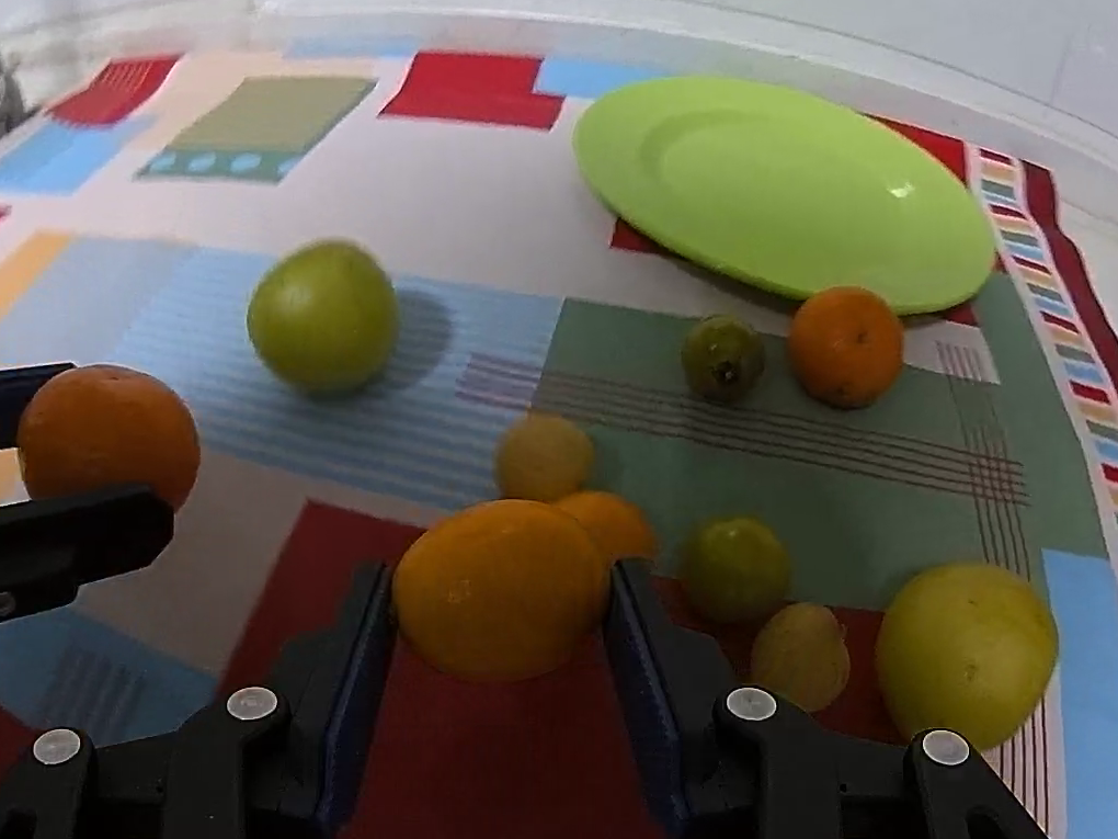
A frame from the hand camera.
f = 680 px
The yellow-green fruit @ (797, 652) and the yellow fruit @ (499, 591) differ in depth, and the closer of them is the yellow fruit.
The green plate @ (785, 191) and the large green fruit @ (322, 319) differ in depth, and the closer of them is the large green fruit.
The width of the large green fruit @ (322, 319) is 4.7cm.
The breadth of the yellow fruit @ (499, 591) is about 3.5cm.
